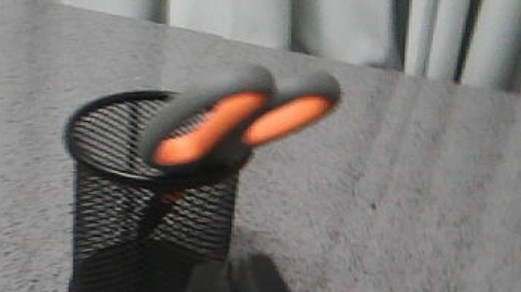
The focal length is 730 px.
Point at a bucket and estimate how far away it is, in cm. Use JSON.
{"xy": [153, 216], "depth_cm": 31.9}
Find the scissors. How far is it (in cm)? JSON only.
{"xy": [235, 119], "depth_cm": 27.5}
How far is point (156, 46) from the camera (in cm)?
69.3
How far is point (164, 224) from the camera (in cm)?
32.3
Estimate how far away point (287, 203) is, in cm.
48.1
